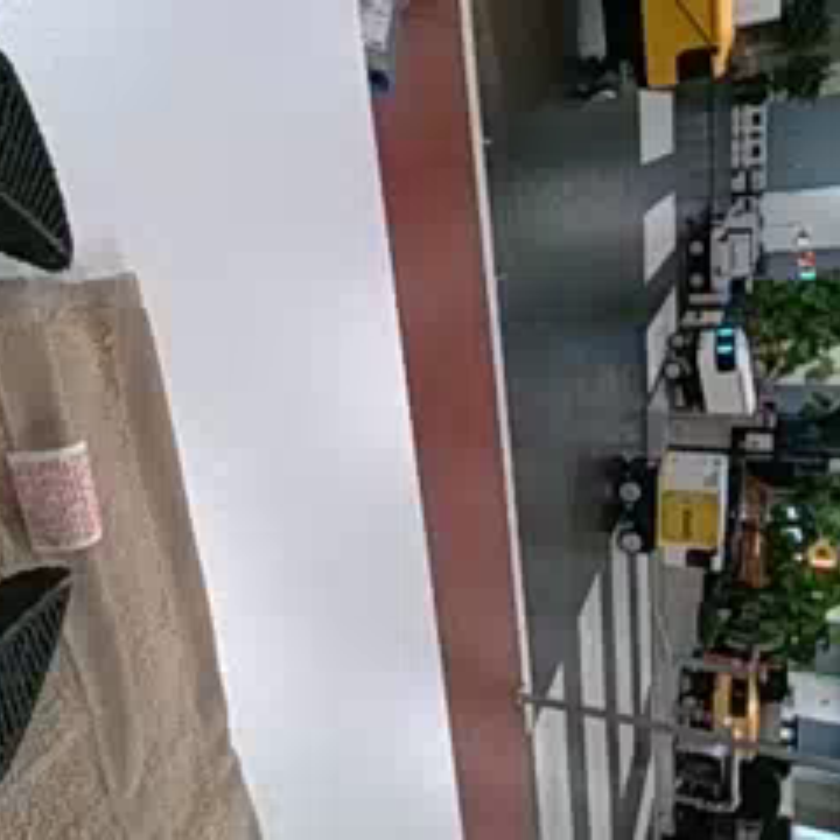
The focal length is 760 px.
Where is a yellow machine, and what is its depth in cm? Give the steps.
Position in the image: (691, 36)
Edges: (645, 43), (733, 43)
Apparent size = 733 - 645 = 88 px
Real size: about 40.8 cm
Distance from the camera = focal length * real size / apparent size = 760 * 40.8 / 88 = 352.4 cm
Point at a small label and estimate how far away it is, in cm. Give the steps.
Position in the image: (50, 481)
Edges: (21, 506), (93, 491)
Apparent size = sqrt((93 - 21)^2 + (506 - 491)^2) = 74 px
Real size: about 1.8 cm
Distance from the camera = focal length * real size / apparent size = 760 * 1.8 / 74 = 18.5 cm
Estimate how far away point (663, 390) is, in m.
6.720
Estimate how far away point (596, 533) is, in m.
4.708
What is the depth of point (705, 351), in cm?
663.2
